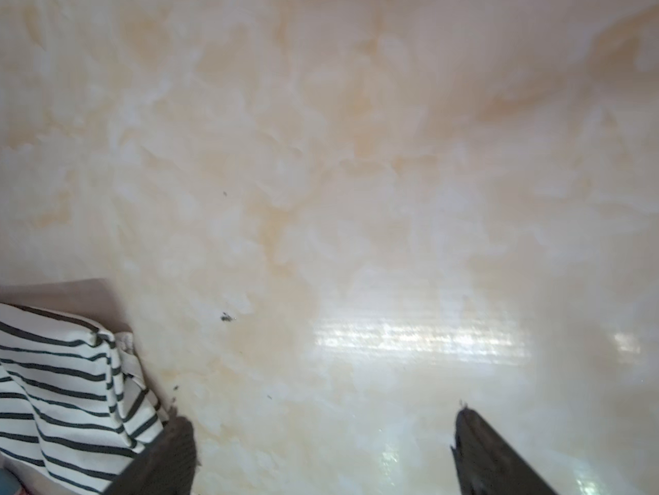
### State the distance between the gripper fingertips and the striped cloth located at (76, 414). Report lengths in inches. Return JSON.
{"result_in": 11.6}

